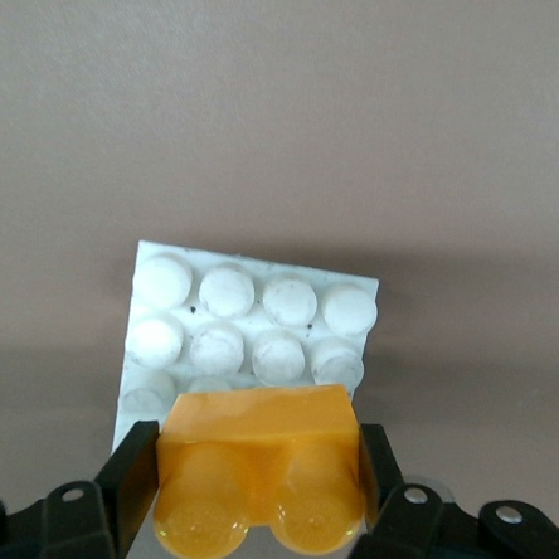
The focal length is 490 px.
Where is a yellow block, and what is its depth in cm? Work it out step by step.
Position in the image: (251, 457)
Edges: (160, 476), (357, 468)
Size in the image = √((357 − 160)² + (476 − 468)²) = 197 px
True size ≈ 5.9 cm
Depth = focal length × true size / size in the image = 490 × 5.9 / 197 = 14.7 cm
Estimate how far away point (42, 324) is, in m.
0.260
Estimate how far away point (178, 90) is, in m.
0.243
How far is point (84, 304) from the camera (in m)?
0.261
